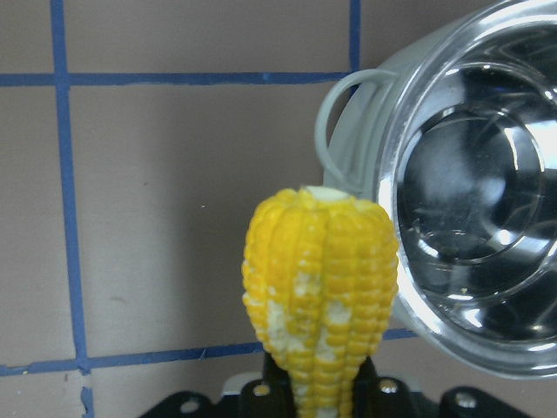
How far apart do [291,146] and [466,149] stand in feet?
0.48

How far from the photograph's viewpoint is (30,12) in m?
0.32

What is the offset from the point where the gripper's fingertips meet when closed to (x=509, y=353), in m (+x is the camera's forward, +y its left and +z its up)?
(0.100, -0.135, -0.035)

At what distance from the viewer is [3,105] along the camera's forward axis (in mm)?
325

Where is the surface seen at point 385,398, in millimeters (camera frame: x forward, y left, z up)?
(107, -28, -50)

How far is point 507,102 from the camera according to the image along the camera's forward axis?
13.09 inches

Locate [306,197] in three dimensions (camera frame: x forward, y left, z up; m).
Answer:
(0.137, -0.009, 0.005)

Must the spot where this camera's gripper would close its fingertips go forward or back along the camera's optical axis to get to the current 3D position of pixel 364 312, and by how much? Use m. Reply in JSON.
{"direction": "back", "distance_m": 0.037}

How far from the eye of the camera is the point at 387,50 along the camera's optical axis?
0.36 m

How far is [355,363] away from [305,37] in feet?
0.98

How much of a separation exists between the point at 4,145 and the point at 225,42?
200 millimetres

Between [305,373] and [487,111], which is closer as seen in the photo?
[305,373]

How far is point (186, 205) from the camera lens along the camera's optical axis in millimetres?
352

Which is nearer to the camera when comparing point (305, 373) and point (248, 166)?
point (305, 373)

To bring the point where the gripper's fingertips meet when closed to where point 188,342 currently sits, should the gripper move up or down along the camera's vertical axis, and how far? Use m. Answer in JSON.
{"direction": "down", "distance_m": 0.062}

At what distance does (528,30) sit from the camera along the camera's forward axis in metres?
0.25

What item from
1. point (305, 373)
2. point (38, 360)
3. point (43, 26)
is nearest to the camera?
point (305, 373)

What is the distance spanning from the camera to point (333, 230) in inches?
4.81

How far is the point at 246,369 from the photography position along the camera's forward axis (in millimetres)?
375

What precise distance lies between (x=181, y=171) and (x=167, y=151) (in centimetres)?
2.1

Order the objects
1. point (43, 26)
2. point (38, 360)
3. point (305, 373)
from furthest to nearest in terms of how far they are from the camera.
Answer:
1. point (38, 360)
2. point (43, 26)
3. point (305, 373)

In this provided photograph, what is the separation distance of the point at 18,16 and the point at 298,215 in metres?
0.33

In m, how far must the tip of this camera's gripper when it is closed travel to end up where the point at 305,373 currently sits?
0.04

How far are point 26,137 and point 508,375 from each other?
398mm

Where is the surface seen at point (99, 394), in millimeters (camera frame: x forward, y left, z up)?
(359, 162, -164)

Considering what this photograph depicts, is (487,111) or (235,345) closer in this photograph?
(487,111)

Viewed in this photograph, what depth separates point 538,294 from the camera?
0.33 metres
